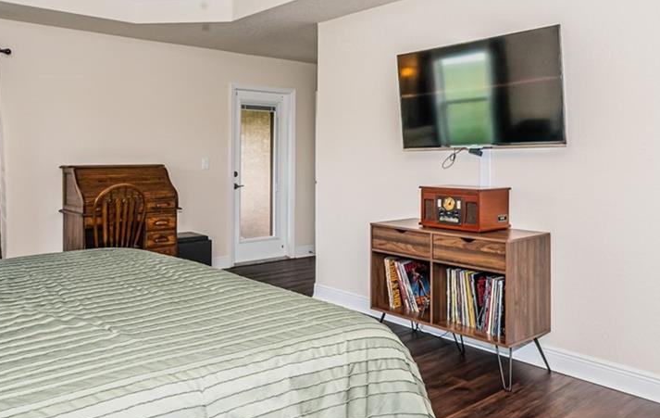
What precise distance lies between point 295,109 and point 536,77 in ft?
12.6

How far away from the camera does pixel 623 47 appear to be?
307 centimetres

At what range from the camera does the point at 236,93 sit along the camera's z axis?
6180mm

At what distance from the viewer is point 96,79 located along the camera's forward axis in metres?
5.16

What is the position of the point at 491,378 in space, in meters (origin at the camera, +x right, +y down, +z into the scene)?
(0.88, 0.92, 3.29)

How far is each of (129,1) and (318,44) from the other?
5.24 ft

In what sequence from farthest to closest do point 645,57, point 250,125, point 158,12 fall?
point 250,125, point 158,12, point 645,57

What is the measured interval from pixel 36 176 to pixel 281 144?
2.68m

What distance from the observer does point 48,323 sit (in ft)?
5.29

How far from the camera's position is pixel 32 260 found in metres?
2.60

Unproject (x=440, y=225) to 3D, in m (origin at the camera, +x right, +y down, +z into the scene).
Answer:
(0.65, 0.09, 3.51)

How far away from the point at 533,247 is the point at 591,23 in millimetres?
1249

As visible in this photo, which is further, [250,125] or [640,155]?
[250,125]

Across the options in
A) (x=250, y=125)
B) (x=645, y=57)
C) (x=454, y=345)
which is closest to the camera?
(x=645, y=57)

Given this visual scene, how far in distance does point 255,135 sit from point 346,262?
7.92 ft

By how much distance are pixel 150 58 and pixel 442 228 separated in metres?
3.48

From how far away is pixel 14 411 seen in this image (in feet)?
3.56

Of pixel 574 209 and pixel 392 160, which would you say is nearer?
pixel 574 209

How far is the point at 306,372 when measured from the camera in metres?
1.44

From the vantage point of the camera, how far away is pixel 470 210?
11.1ft

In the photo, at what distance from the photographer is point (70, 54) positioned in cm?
499

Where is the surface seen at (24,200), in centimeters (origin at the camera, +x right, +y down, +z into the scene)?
(-257, -8, 483)

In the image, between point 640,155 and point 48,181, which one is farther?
point 48,181
